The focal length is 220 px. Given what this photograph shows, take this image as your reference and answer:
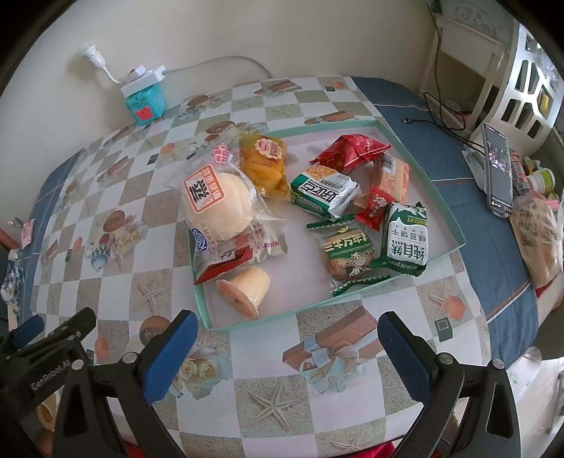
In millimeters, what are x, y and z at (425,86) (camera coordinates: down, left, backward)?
(-466, -402, -393)

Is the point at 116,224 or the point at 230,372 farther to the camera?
the point at 116,224

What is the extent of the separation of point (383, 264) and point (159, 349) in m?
0.179

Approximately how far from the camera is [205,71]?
1.204ft

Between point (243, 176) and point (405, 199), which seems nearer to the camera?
point (243, 176)

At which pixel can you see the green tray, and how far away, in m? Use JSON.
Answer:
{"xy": [436, 200], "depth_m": 0.225}

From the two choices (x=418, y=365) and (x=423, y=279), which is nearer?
(x=418, y=365)

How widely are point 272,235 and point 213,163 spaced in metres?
0.093

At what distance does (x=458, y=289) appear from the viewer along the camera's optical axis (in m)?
0.194

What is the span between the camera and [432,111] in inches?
14.08

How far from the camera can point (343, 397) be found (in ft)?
0.510

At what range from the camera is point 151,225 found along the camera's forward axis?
0.254 metres

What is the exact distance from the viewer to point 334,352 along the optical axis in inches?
7.01

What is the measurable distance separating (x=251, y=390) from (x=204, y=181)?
0.183 meters

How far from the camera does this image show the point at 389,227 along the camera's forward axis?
0.587 ft

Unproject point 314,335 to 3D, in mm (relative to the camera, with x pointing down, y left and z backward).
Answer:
(81, -27, -189)

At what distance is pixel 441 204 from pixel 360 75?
46.6 cm

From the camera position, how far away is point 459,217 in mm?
236
